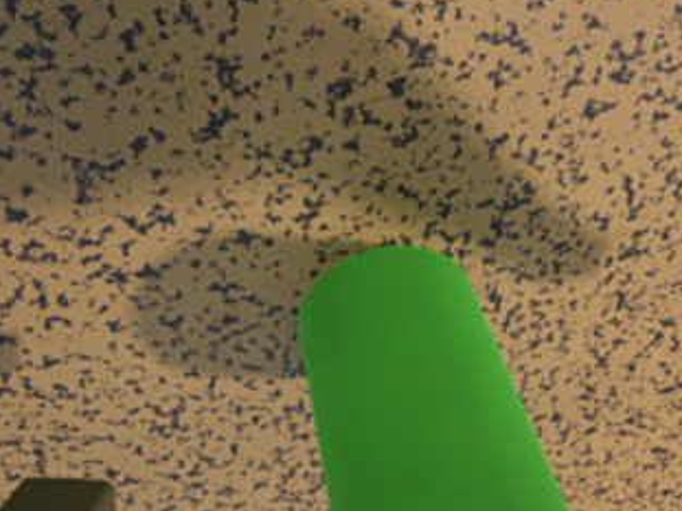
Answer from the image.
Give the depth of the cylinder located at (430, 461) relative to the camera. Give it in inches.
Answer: Approx. 3.2 inches
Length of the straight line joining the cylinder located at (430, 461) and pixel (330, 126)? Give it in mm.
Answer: Approx. 41 millimeters
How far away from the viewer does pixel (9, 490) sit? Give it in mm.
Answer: Approx. 127 millimeters
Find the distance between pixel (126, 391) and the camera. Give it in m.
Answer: Approx. 0.118 meters
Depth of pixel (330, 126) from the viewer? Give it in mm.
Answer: Approx. 95 millimeters
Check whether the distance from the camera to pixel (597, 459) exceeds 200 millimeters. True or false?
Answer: False
